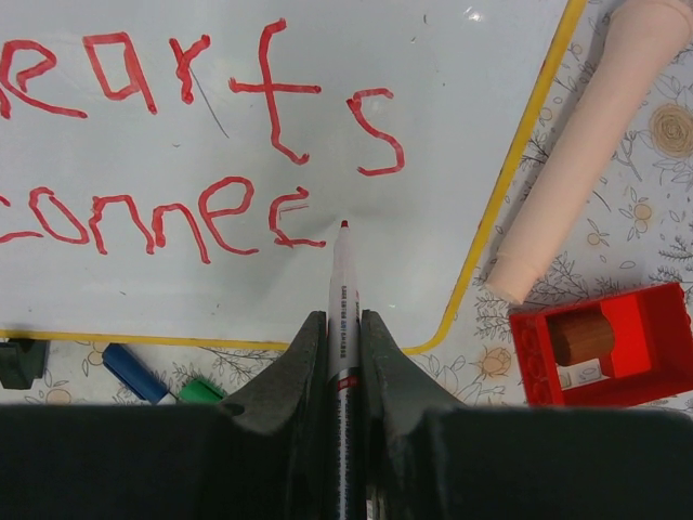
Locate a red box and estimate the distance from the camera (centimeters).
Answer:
(630, 346), 28.4 centimeters

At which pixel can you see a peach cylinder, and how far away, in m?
[587, 142], 0.280 m

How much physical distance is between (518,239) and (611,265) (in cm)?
8.0

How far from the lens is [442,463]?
1.43 inches

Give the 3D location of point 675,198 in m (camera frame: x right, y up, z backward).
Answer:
(0.226, 0.042, -0.318)

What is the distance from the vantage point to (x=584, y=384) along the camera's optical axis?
0.961 feet

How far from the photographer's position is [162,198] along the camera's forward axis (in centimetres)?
19.1

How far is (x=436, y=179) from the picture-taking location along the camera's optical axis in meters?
0.19

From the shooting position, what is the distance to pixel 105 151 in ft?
0.58

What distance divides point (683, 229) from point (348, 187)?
0.860ft

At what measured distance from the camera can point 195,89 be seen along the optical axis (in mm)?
162

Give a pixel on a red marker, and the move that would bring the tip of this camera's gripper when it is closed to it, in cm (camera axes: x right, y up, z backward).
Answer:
[342, 271], offset (-0.1, 1.6, 0.0)

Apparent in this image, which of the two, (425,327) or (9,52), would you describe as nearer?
(9,52)

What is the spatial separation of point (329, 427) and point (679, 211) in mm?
325

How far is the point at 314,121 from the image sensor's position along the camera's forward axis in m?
0.17

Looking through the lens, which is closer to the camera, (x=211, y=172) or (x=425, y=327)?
(x=211, y=172)

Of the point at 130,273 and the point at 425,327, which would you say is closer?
the point at 130,273

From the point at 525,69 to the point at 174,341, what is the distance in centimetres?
20.9

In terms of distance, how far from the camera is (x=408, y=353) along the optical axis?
262 millimetres

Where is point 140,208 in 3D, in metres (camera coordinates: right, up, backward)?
(-0.086, 0.021, -0.193)
